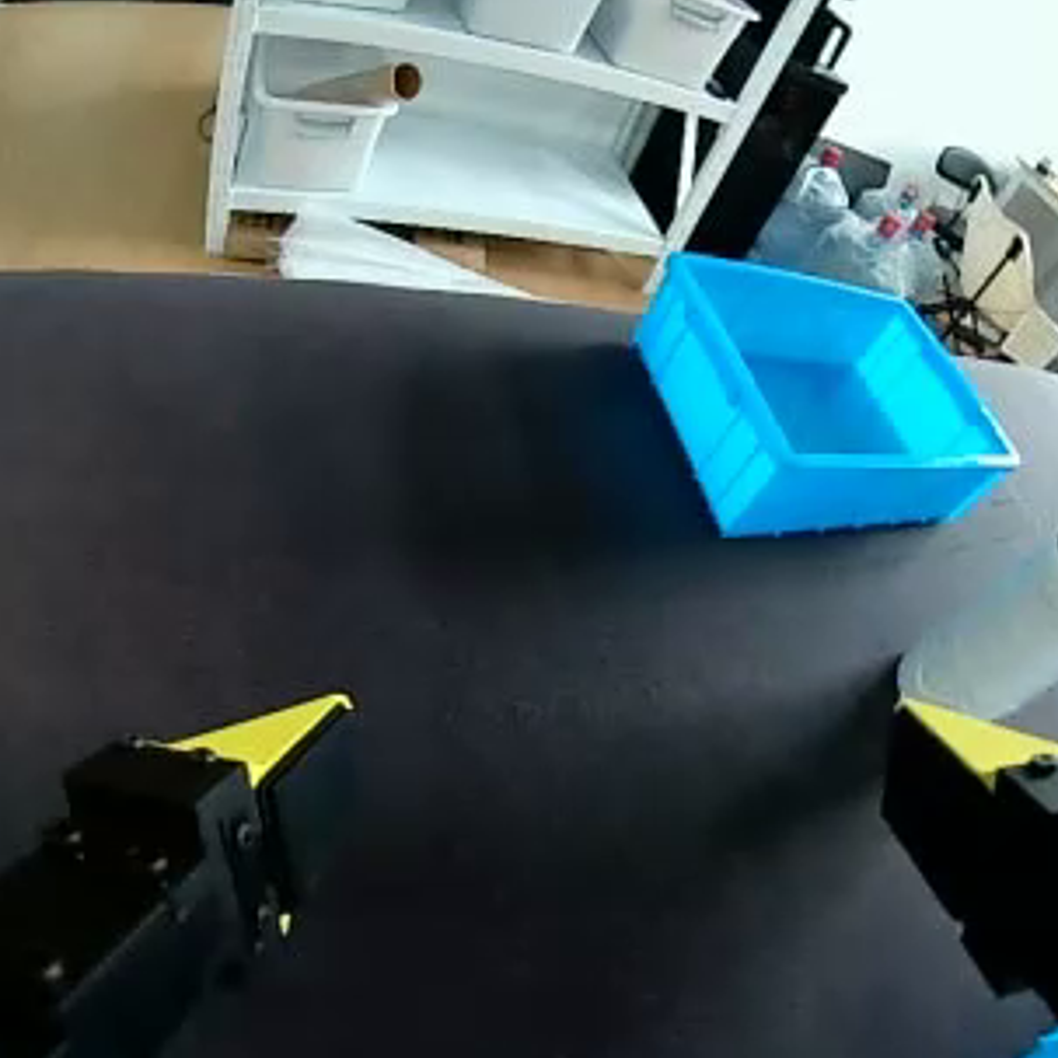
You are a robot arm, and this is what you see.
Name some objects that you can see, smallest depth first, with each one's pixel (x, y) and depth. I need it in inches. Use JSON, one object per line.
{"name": "blue plastic bin", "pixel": [794, 399], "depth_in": 20.3}
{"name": "cardboard tube", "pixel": [392, 82], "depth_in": 48.6}
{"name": "white plastic bin", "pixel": [288, 141], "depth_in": 49.5}
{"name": "white metal shelf", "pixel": [424, 169], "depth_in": 60.7}

